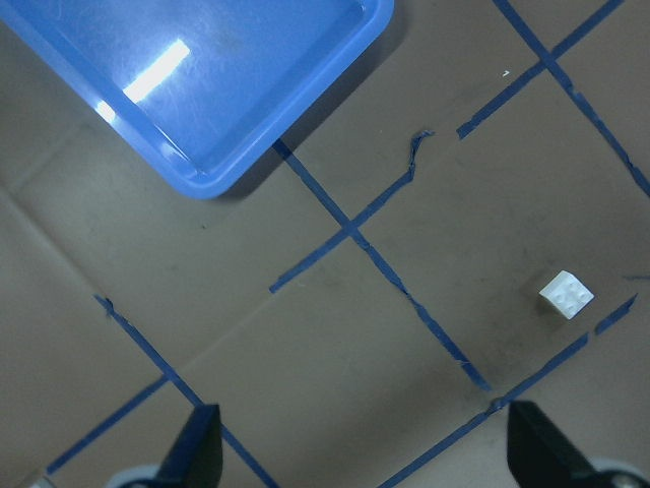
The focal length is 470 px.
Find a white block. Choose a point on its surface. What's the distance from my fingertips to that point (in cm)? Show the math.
Where the fingertips would meet: pixel (362, 417), depth ≈ 16.0 cm
White block: pixel (565, 292), depth ≈ 44.1 cm
Forward = object depth - fingertip depth = 44.1 - 16.0 = 28.1 cm
Right of the fingertips ≈ 20.9 cm
Down from the fingertips ≈ -1.2 cm
Straight-line distance = √(forward² + right² + down²) = √(28.1² + 20.9² + (-1.2)²) = 35.0 cm
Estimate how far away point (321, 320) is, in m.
0.472
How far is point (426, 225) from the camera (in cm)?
45.5
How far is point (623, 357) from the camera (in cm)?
46.7
